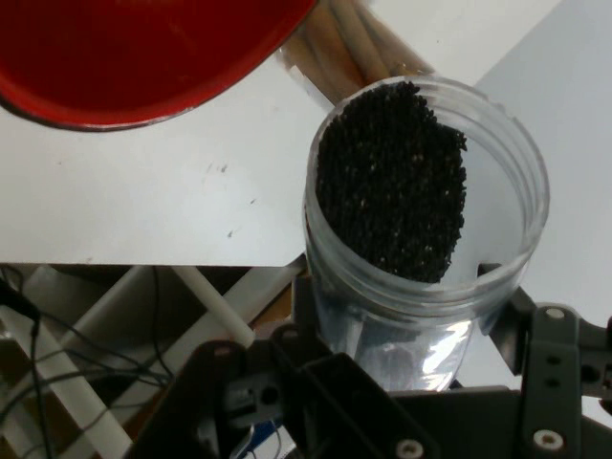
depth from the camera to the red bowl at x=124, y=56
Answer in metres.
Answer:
0.213 metres.
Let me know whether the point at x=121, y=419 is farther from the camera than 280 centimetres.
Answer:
No.
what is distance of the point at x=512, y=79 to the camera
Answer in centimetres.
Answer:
81.6 centimetres.
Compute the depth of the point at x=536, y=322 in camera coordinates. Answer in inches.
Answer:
5.6 inches.
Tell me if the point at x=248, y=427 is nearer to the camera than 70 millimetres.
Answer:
No.
